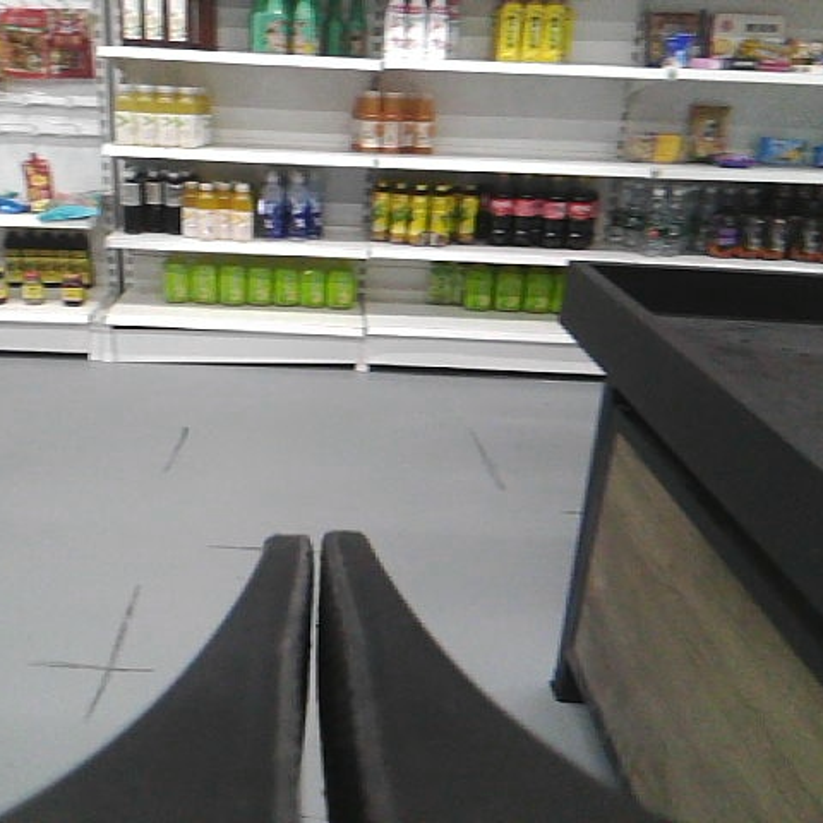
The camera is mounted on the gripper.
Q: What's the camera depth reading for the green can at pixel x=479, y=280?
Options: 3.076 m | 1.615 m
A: 3.076 m
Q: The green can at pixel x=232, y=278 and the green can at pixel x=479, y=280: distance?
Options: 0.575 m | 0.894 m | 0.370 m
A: 0.894 m
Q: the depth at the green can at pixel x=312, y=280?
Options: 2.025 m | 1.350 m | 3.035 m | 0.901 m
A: 3.035 m
